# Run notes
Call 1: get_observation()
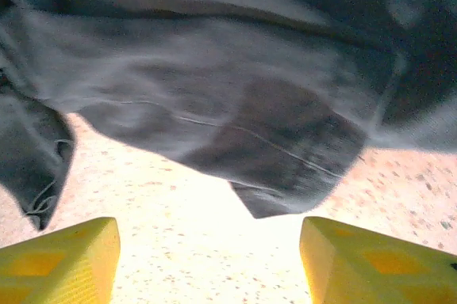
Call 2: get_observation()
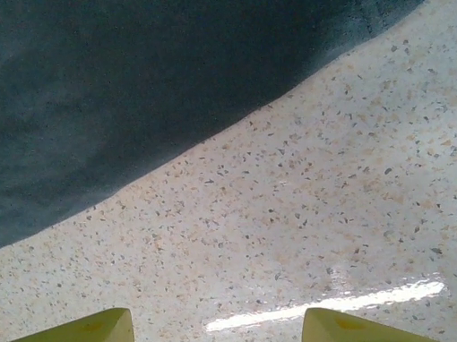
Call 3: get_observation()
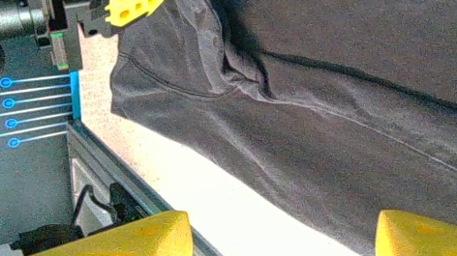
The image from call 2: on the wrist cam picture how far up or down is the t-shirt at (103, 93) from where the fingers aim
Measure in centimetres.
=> Go 3.6 cm up.
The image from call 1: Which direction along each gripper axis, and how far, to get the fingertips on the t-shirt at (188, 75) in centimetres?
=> About 1.0 cm left, 1.8 cm up and 9.2 cm forward.
